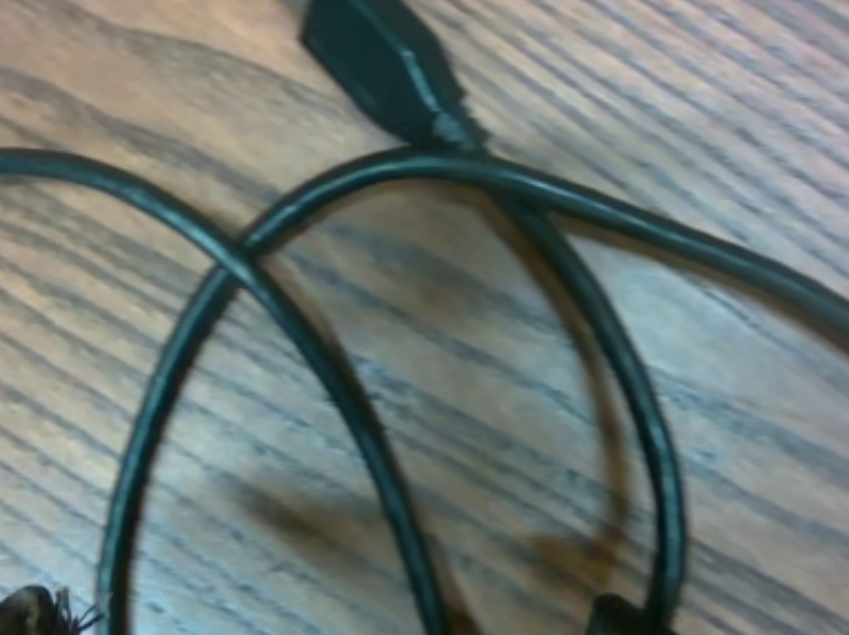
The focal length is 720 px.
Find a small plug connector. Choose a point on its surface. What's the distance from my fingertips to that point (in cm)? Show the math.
Where the fingertips would meet: at (332, 629), depth ≈ 9.5 cm
Small plug connector: at (367, 36), depth ≈ 11.4 cm
Forward = object depth - fingertip depth = 11.4 - 9.5 = 1.9 cm
Right of the fingertips ≈ 0.6 cm
Down from the fingertips ≈ -8.7 cm
Straight-line distance = √(forward² + right² + down²) = √(1.9² + 0.6² + (-8.7)²) = 8.9 cm
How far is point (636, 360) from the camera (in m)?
0.116
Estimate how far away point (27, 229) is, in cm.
13.4
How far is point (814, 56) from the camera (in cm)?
11.3
